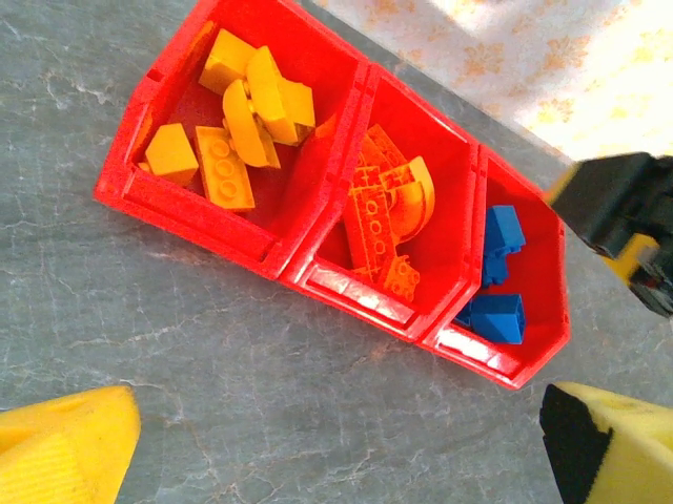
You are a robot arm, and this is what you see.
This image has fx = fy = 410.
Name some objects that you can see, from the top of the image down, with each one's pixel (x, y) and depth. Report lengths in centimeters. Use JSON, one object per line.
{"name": "yellow toy block", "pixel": [227, 61], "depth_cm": 30.2}
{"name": "white floral cloth", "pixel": [587, 78], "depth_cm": 51.8}
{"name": "yellow toy block", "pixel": [285, 107], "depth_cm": 28.4}
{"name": "orange toy block", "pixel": [375, 133], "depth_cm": 35.2}
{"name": "yellow toy block", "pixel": [252, 143], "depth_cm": 29.0}
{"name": "yellow toy block", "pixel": [169, 154], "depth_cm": 25.7}
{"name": "yellow toy block", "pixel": [224, 174], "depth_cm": 29.2}
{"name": "orange toy block", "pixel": [410, 186], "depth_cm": 31.7}
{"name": "red plastic bin", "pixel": [291, 198], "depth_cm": 29.6}
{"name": "blue toy block", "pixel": [504, 236], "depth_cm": 36.4}
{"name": "orange toy block", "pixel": [371, 238], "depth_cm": 32.4}
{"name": "red plastic bin", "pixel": [447, 254], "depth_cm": 31.6}
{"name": "blue toy block", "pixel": [494, 271], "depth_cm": 38.8}
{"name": "red plastic bin", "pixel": [536, 273], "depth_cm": 39.0}
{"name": "orange toy block", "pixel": [398, 276], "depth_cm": 32.1}
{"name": "blue toy block", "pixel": [464, 317], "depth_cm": 36.9}
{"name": "blue toy block", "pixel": [496, 318], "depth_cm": 35.0}

